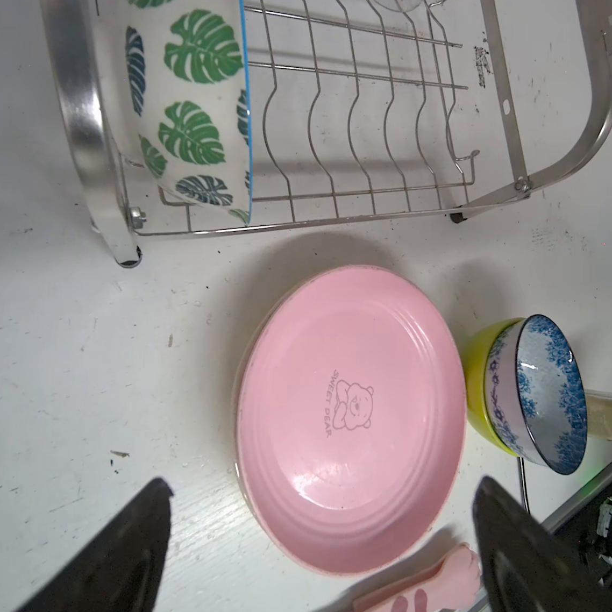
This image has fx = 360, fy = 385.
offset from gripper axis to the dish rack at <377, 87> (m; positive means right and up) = [+0.060, +0.091]
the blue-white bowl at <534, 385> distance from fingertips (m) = 0.330
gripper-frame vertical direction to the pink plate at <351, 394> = down
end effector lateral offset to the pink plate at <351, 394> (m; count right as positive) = +0.028
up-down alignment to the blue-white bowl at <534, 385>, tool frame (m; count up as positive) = -0.148
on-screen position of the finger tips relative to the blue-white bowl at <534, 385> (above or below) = below
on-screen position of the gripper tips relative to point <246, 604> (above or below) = above
